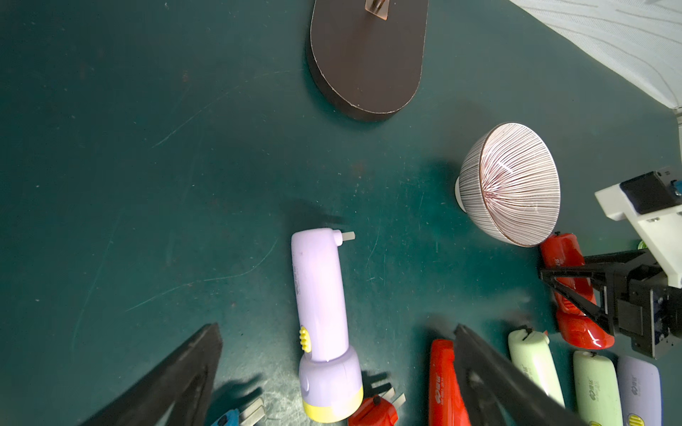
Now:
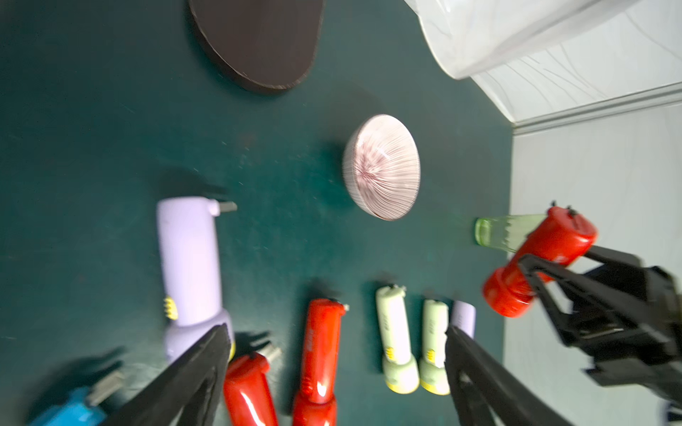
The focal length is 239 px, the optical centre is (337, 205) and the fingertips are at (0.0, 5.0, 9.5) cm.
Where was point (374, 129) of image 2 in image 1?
[495, 140]
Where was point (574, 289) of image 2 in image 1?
out of view
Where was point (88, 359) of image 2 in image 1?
[237, 382]
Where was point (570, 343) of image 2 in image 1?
out of view
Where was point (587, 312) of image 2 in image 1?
out of view
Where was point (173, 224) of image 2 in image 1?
[306, 255]
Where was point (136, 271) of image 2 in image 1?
[272, 300]
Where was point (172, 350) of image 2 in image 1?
[308, 386]
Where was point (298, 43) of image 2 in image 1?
[404, 67]
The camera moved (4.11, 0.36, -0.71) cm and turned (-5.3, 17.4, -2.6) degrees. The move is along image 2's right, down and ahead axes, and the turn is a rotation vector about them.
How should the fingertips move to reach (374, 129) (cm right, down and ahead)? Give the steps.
Same point in image 1: (495, 140)
Lens distortion: small
With the camera's turn undone = (495, 140) rotated by (5.3, -17.4, 2.6) degrees = (411, 131)
Disparity in x = 411 - 374 = 37 px
Pixels from centre = 411 - 337 = 74 px
Depth = (focal length * move right - pixels from centre * move ahead) / disparity = (239 * 4.11 - 74 * (-0.71)) / 37 = (982.29 - (-52.54)) / 37 = 1034.83 / 37 = 28.0 cm
Right of the camera ~ 4.4 cm
Down from the camera ~ -8.5 cm
Offset = (right, down, depth) - fingertips = (4.4, -8.5, 28.0) - (0.0, 5.0, 9.5) = (4.4, -13.5, 18.5) cm
Between the fingers? no
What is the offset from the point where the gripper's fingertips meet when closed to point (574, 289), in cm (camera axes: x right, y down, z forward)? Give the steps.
Same point in image 1: out of view, so can't triangulate
Depth by eye ~ 18.8 cm
Right of the camera ~ 18.8 cm
Down from the camera ~ 6.2 cm
Offset = (right, down, depth) - fingertips = (18.8, 6.2, 18.8) - (0.0, 5.0, 9.5) = (18.8, 1.2, 9.3) cm
Between the fingers? no
